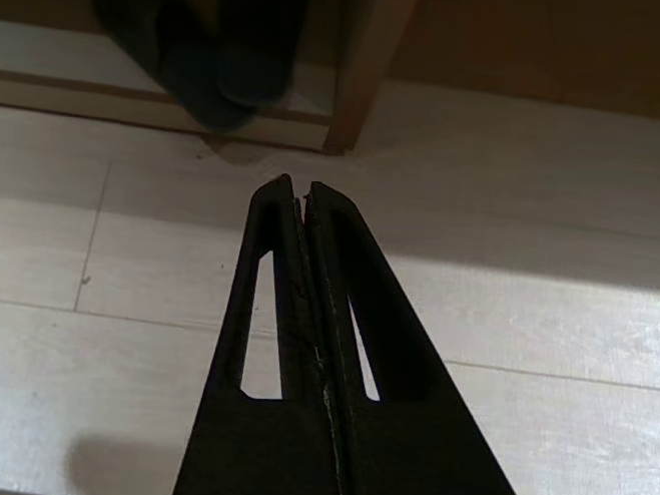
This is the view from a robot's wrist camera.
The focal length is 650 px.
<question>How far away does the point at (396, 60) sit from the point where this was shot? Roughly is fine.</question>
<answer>approximately 91 centimetres</answer>
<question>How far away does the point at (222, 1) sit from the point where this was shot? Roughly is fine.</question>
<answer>approximately 79 centimetres</answer>
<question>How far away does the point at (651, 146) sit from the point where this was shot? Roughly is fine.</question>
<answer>approximately 94 centimetres</answer>
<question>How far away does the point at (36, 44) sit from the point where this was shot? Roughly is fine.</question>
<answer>approximately 72 centimetres</answer>
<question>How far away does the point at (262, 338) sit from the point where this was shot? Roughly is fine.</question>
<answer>approximately 69 centimetres</answer>
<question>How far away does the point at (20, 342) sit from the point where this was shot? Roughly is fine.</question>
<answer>approximately 66 centimetres</answer>
